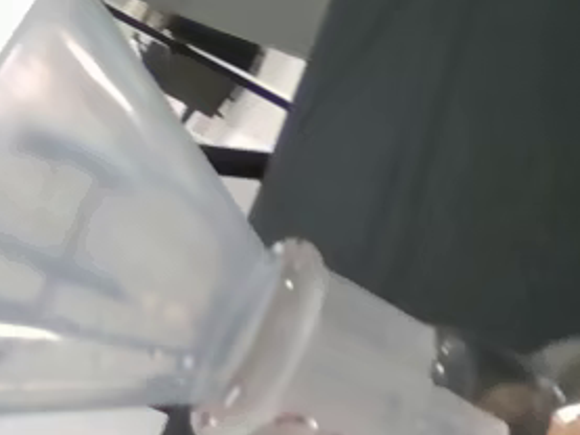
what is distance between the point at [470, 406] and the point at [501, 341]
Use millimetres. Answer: 161 millimetres
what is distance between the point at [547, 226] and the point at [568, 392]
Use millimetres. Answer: 162 millimetres
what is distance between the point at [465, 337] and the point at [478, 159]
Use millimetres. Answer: 239 millimetres
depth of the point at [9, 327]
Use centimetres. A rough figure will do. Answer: 14 centimetres
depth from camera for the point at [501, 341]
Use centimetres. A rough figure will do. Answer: 32 centimetres
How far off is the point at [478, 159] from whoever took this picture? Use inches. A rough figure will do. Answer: 16 inches
